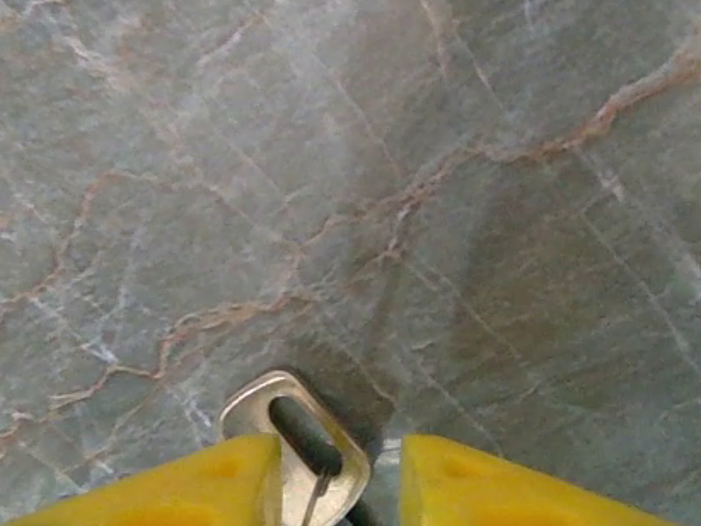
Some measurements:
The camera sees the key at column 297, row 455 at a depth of 104 millimeters.
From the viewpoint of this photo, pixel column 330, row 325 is 98 millimeters away.
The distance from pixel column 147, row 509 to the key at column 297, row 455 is 34 millimeters.
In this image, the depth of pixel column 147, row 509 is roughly 73 millimeters.
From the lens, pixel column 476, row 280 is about 91 millimeters away.
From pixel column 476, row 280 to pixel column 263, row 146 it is 35 millimeters.
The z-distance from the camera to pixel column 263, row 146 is 93 millimeters.
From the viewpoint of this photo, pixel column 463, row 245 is 90 millimeters away.
